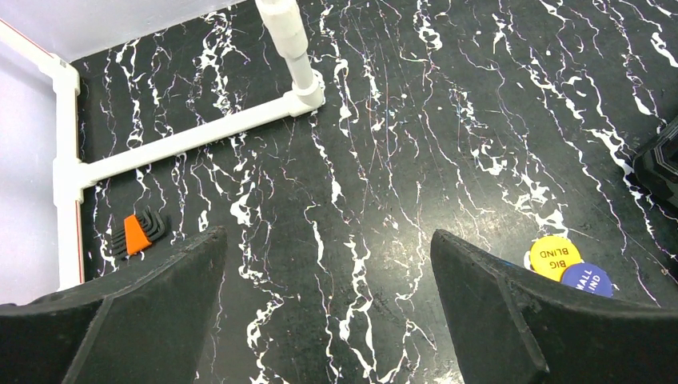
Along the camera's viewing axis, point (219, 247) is 14.4 cm out.
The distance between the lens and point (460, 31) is 46.8 cm.
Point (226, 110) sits 49.6 cm from the camera.
